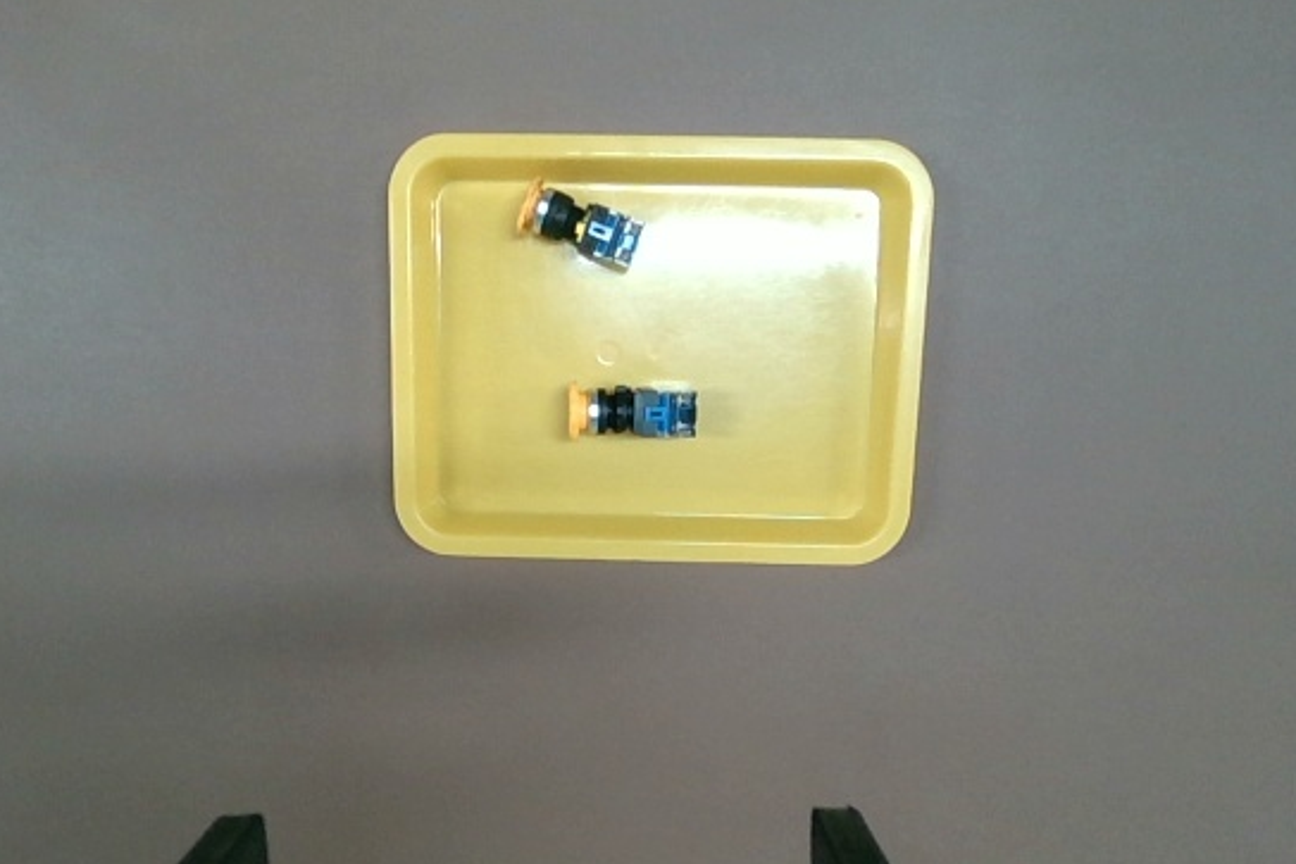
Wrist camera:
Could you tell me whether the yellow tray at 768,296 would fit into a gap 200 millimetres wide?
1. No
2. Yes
1.

